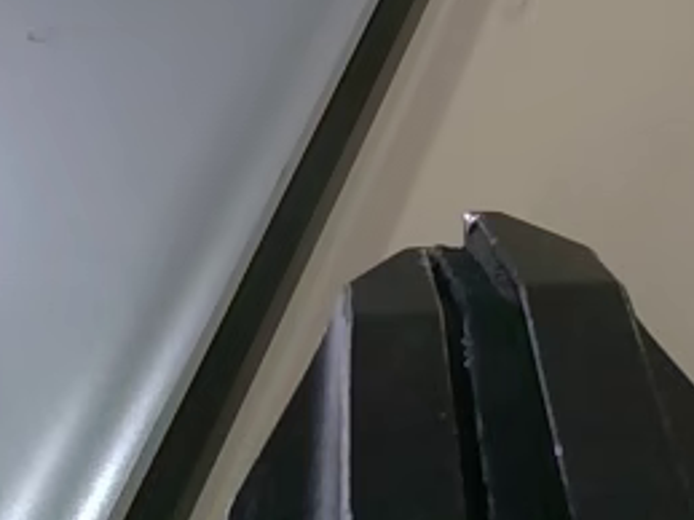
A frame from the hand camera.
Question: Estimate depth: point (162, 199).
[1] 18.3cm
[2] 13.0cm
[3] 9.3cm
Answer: [1]

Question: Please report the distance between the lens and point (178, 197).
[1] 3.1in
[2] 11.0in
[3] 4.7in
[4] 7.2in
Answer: [4]

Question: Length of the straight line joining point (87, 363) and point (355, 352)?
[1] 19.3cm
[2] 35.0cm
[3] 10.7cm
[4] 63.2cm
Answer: [3]

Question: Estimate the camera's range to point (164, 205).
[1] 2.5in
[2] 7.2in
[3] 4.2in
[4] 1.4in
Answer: [2]

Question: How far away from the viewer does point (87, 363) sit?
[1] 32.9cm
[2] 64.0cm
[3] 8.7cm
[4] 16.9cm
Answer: [4]

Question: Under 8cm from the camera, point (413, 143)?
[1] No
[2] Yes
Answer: [1]

